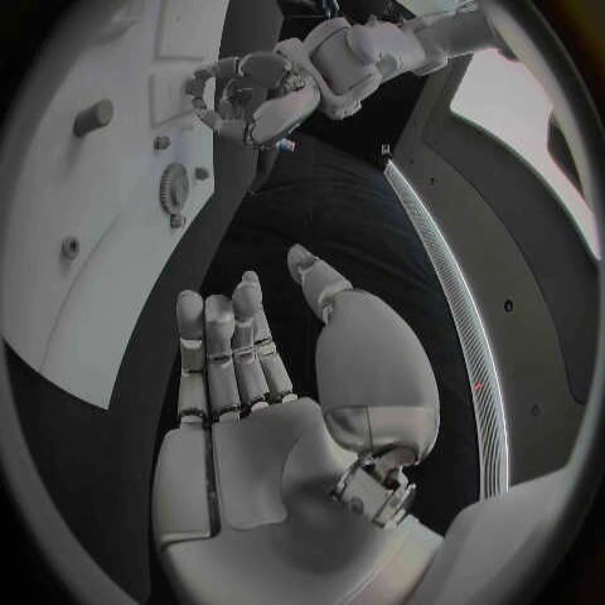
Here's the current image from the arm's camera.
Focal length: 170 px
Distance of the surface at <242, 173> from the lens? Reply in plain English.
I'd estimate 52.0 centimeters.
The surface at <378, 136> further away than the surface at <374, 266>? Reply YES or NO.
YES
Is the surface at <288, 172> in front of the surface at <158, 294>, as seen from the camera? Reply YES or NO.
NO
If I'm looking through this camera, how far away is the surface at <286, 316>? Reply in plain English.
I'd estimate 77.5 centimeters.
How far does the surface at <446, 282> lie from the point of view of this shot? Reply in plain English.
About 116.3 centimeters.
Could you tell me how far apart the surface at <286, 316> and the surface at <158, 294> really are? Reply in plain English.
Close to 58.5 centimeters.
